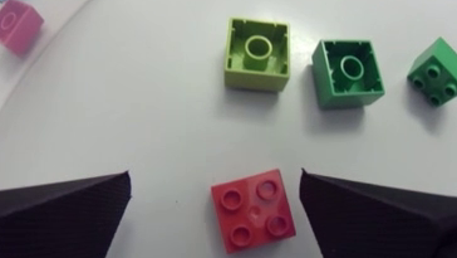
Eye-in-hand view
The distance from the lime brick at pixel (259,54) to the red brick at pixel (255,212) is 8 cm.
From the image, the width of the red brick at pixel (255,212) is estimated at 3 cm.
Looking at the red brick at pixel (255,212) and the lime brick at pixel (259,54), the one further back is the lime brick.
